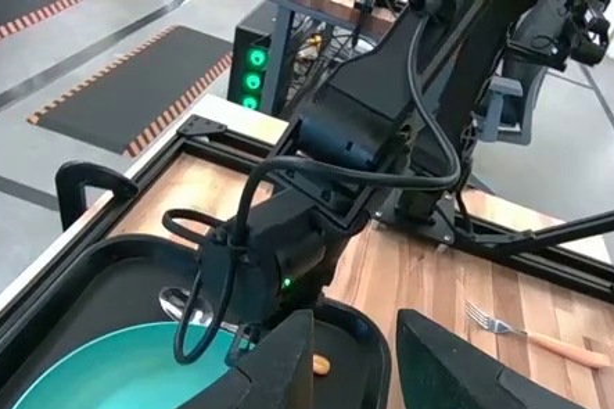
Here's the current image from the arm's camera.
Q1. How far ahead along the tool axis is the plate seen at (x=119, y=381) from the TCP in mm? Format: JSON
A1. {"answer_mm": 247}

Q2. What vertical jog, in the gripper frame, puts the fingertips in line with the plate in mm? Format: JSON Use signs: + is up.
A2. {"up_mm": -194}

Q3. so is the plate left of the tool tip or what
Format: JSON
A3. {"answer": true}

